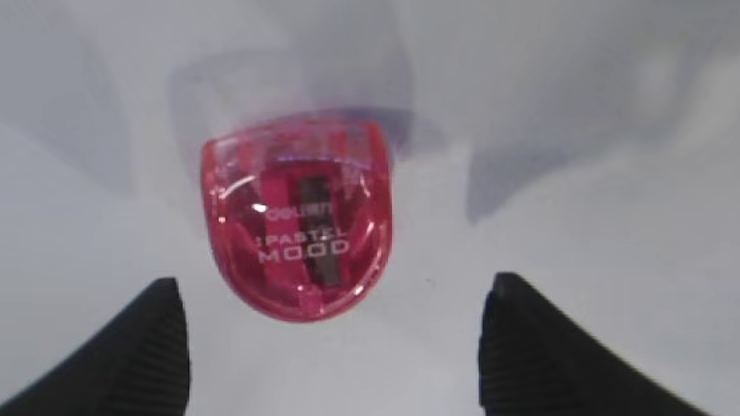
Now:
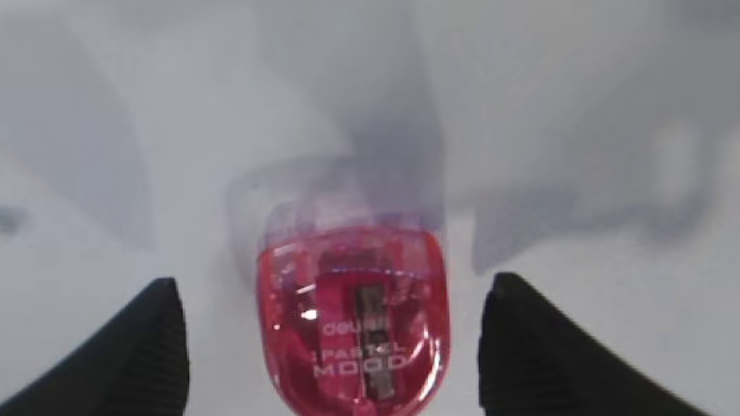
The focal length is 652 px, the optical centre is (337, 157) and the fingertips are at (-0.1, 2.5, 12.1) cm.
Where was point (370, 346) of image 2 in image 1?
[313, 230]
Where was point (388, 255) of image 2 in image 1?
[332, 145]
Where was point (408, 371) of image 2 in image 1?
[352, 257]
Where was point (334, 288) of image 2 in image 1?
[278, 178]
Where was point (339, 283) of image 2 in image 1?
[284, 172]
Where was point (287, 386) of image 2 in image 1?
[233, 272]
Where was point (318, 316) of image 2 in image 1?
[262, 205]
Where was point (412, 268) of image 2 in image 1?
[355, 157]
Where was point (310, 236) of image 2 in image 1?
[253, 129]
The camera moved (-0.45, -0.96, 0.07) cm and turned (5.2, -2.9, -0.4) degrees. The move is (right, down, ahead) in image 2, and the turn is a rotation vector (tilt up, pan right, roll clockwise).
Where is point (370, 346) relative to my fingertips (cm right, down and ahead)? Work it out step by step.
In image 1: (313, 230)
Lens distortion: small
Corrected for the turn = (313, 230) rotated by (-5.2, 2.9, 0.4) degrees = (345, 291)
Disparity in y = 291 - 346 = -55 px
Pixels from centre = 291 - 157 = 134 px
Depth = (focal length * move down - pixels from centre * move ahead) / disparity = (652 * (-0.96) - 134 * 0.07) / (-55) = (-625.92 - 9.38) / (-55) = -635.3 / (-55) = 11.6 cm
Right of the camera = (x - centre x) * depth / focal length = (370 - 337) * 11.6 / 652 = 0.6 cm
Down from the camera = (y - centre y) * depth / focal length = (346 - 157) * 11.6 / 652 = 3.4 cm
Offset = (right, down, depth) - fingertips = (0.6, 3.4, 11.6) - (-0.1, 2.5, 12.1) = (0.7, 0.9, -0.5) cm
Is that point where the fingertips would close? yes
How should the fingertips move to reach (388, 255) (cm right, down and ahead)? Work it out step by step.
In image 1: (332, 145)
Lens distortion: small
Corrected for the turn = (332, 145) rotated by (-5.2, 2.9, 0.4) degrees = (365, 204)
Disparity in y = 204 - 255 = -51 px
Pixels from centre = 204 - 157 = 47 px
Depth = (focal length * move down - pixels from centre * move ahead) / disparity = (652 * (-0.96) - 47 * 0.07) / (-51) = (-625.92 - 3.29) / (-51) = -629.21 / (-51) = 12.3 cm
Right of the camera = (x - centre x) * depth / focal length = (388 - 337) * 12.3 / 652 = 1.0 cm
Down from the camera = (y - centre y) * depth / focal length = (255 - 157) * 12.3 / 652 = 1.8 cm
Offset = (right, down, depth) - fingertips = (1.0, 1.8, 12.3) - (-0.1, 2.5, 12.1) = (1.1, -0.7, 0.2) cm
Is that point where the fingertips would close? yes
